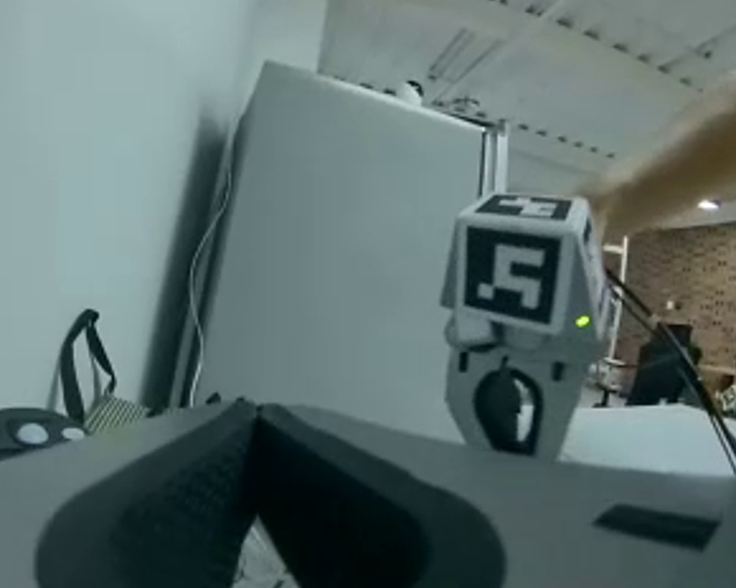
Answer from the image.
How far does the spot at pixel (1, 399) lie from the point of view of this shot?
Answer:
235 mm.
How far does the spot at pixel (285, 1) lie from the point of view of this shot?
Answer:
1178 mm.
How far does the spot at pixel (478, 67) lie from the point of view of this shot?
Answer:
2759 mm.
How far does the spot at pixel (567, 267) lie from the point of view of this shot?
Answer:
180 mm.
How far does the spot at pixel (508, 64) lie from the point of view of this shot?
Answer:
2741 mm.
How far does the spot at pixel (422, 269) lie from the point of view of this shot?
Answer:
776 mm.
